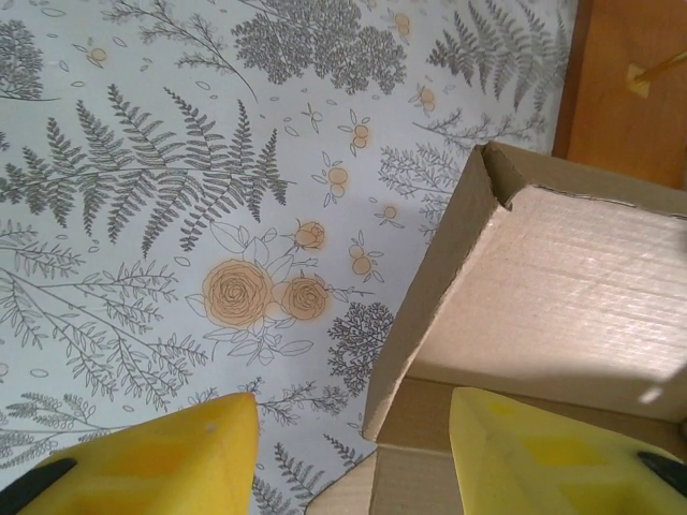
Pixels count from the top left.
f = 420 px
(1) In the tool frame, what is the left/right and up/down move toward the orange-brown board at x=614, y=129?
Solution: right: 21.4 cm and up: 1.9 cm
(2) Give the distance from the end effector fingertips to the box at x=544, y=300.
Solution: 13.5 cm
